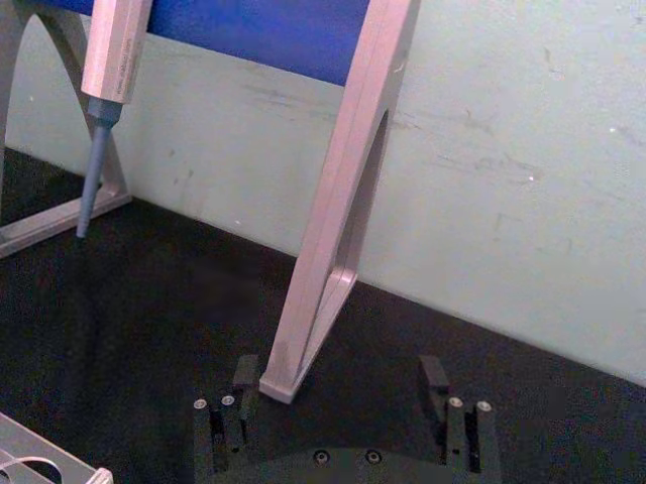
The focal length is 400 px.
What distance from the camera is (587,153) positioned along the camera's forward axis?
0.306 meters

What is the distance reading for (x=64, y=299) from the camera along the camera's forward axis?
316mm

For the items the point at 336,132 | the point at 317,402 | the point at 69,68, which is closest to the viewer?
the point at 336,132

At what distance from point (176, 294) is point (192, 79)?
21.5 cm

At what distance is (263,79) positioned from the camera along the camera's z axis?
371 mm

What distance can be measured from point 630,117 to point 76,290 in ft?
1.479

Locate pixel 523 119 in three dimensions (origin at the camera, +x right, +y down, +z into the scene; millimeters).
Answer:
(159, -97, 310)

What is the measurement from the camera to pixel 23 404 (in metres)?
0.241

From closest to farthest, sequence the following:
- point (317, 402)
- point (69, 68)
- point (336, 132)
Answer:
point (336, 132) < point (317, 402) < point (69, 68)

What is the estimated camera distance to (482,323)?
39.4 centimetres

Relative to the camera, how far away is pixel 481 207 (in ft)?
1.141

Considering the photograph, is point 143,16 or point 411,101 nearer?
point 143,16

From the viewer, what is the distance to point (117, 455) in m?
0.227

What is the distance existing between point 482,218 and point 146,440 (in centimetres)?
30.8

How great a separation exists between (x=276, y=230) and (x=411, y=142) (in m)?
0.174

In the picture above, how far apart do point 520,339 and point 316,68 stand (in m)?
0.323

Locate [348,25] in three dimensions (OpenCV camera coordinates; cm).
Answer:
(1.5, -11.7, 21.4)

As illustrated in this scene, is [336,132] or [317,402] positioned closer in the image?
[336,132]

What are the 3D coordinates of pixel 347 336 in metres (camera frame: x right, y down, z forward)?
(0.023, 0.081, 0.342)

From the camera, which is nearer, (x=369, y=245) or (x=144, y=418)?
(x=144, y=418)

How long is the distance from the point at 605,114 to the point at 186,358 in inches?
14.13

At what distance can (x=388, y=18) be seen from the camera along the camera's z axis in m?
0.201

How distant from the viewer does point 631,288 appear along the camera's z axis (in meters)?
0.336
